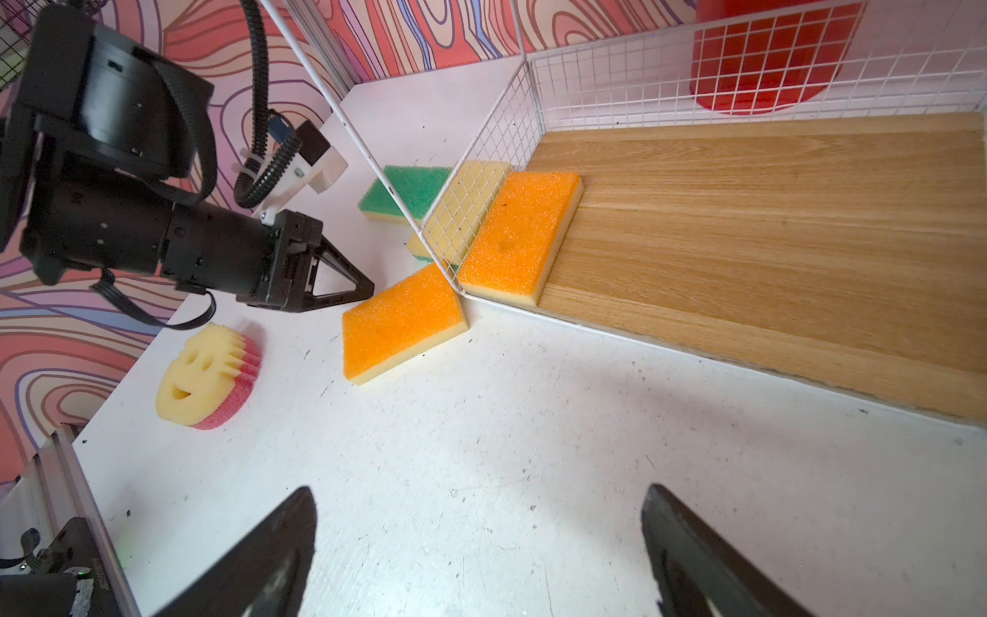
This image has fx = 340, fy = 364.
Measure how far the green sponge at (382, 209) is from the gripper's fingertips.
Answer: 36 centimetres
How far do I need to slide sideways to line up with the orange-faced sponge at (413, 318)?
Answer: 5 centimetres to the left
Tell me the distance from the camera to the orange-faced sponge at (413, 318).
Answer: 30 centimetres
